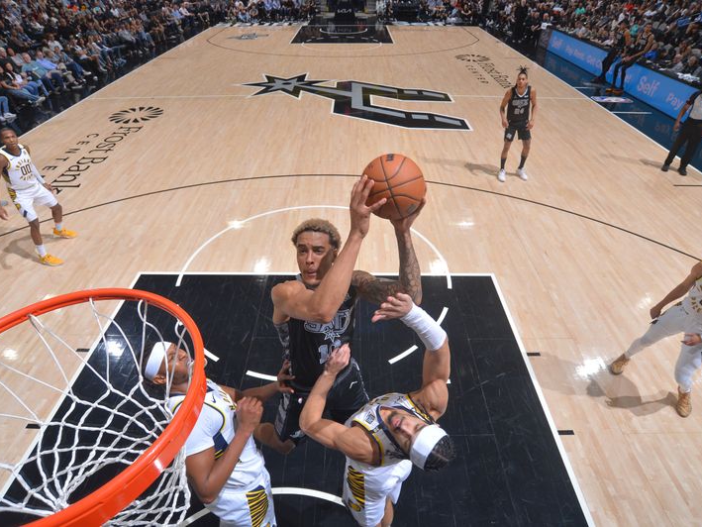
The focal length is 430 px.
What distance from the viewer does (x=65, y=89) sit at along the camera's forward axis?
12.9 metres

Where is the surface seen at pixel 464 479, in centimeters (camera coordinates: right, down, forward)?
(92, 175, 349)

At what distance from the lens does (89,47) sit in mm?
14491

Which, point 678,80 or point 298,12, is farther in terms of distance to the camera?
point 298,12

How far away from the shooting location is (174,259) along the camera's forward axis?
5.92 metres

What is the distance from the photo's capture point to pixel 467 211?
22.8ft

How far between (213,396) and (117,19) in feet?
71.6

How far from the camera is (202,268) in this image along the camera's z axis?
225 inches

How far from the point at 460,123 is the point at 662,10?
11.3 m

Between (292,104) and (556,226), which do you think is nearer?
(556,226)

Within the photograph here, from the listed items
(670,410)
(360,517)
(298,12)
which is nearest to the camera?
(360,517)

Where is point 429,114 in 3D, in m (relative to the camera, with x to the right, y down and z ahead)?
(1.95, -3.72, 10.76)

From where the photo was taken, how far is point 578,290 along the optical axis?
5.42 meters

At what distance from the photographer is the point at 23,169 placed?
5.48 metres

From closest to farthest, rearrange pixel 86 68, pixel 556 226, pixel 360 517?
1. pixel 360 517
2. pixel 556 226
3. pixel 86 68

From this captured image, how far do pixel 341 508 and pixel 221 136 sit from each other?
8392 millimetres

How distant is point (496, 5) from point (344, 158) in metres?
20.3

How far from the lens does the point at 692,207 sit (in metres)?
7.13

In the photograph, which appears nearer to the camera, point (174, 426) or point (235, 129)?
point (174, 426)

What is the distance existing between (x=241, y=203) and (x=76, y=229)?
2.46m

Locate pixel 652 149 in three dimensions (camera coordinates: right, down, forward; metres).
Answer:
(6.40, -2.42, 9.12)

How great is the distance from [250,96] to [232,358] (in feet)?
31.8

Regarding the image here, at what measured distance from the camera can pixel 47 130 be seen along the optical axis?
9938 millimetres
